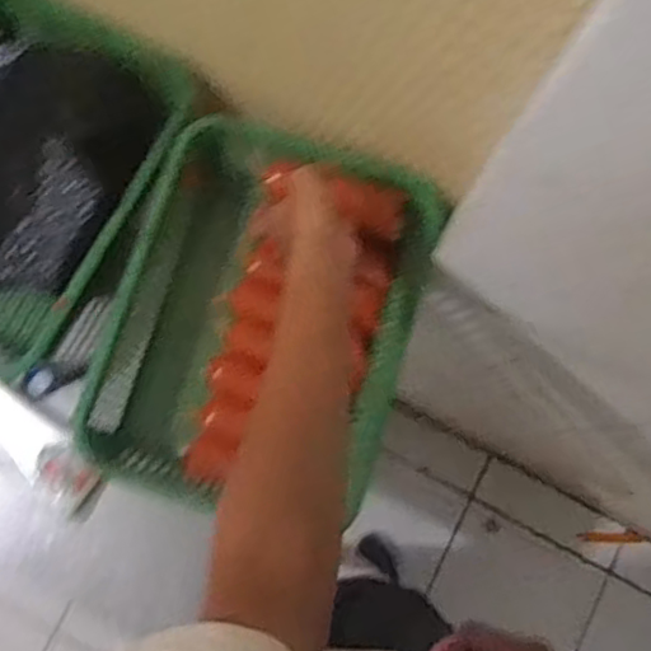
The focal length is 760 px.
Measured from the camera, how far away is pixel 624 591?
5.151 feet

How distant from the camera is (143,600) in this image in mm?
709

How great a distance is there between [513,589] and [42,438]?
1136 mm

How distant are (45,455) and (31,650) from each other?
3.356ft

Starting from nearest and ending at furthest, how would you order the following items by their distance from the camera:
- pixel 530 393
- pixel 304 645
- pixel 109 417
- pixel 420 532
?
1. pixel 304 645
2. pixel 109 417
3. pixel 530 393
4. pixel 420 532

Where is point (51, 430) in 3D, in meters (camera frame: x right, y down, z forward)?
(-0.265, 0.102, 0.720)

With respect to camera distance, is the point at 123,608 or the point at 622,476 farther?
the point at 622,476

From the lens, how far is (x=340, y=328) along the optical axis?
0.55 meters

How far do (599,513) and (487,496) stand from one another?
0.718 ft

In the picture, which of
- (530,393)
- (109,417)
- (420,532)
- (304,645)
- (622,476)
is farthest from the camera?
(420,532)

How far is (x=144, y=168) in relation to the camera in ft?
2.32

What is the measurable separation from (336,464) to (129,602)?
0.34 meters

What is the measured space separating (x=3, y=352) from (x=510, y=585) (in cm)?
118.2

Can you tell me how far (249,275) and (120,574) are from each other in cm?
31.1

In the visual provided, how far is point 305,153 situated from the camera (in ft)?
2.37

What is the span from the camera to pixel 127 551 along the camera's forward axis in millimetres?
712

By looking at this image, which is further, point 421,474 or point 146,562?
point 421,474

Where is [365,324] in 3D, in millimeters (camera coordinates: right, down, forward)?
(37, 0, 729)

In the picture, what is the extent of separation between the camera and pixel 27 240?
688 millimetres

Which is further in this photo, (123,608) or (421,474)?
(421,474)

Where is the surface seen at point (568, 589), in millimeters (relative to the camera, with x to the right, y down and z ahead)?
(491, 535, 1570)

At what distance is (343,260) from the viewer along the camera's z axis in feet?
1.94

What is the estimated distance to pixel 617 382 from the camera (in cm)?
77.8
